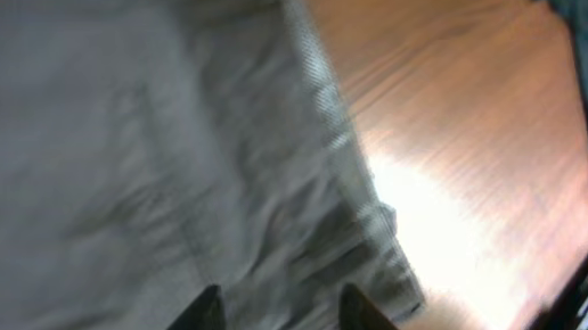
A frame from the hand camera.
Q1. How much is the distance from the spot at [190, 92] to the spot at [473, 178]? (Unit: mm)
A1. 265 millimetres.

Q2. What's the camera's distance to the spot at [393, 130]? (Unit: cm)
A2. 30.1 centimetres.

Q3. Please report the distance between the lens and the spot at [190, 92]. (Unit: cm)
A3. 22.8 centimetres.

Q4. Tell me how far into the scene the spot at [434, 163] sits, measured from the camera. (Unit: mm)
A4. 322 millimetres.

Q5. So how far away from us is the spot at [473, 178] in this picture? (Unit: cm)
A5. 34.6 centimetres.

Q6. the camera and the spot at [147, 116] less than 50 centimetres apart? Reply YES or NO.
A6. YES.

